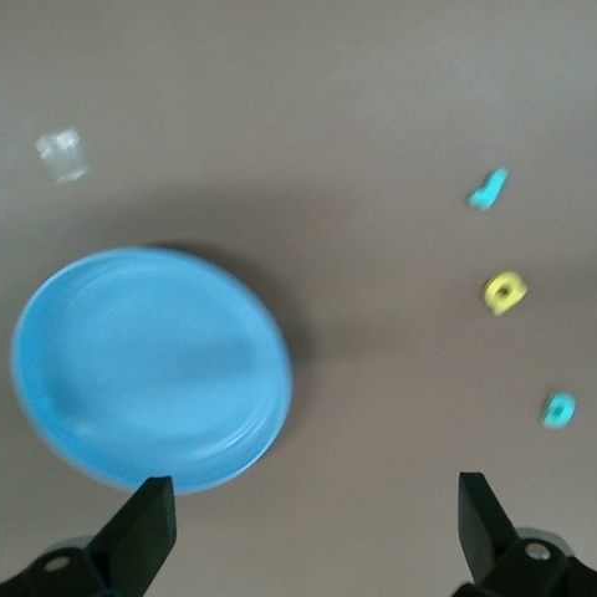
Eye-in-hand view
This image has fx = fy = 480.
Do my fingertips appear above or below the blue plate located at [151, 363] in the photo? below
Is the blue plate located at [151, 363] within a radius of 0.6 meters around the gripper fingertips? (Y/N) Y
